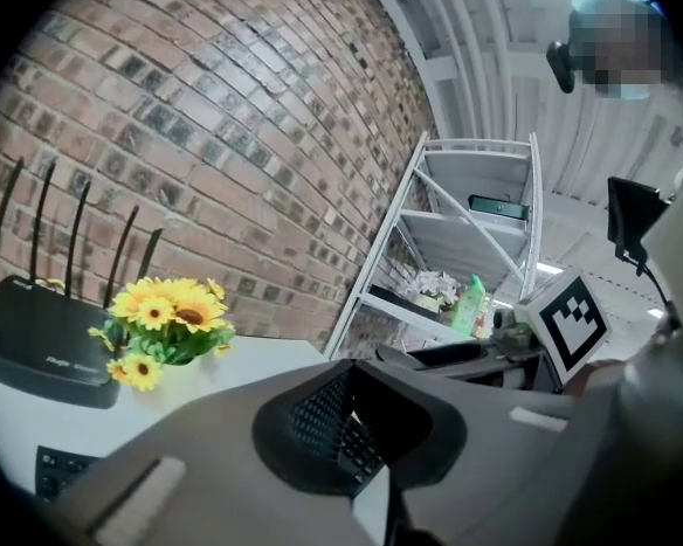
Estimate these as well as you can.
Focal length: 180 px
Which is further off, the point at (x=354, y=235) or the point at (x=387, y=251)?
The point at (x=387, y=251), by depth.
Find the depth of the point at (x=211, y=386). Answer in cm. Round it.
Its depth is about 24 cm.
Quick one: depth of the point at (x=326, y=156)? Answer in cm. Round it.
The depth is 49 cm.
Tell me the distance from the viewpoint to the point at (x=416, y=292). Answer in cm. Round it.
65 cm.
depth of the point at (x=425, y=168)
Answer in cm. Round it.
It's roughly 89 cm from the lens.
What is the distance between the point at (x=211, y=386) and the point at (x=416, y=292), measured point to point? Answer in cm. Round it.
67 cm or so.
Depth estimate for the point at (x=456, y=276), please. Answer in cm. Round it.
I'd say 121 cm.
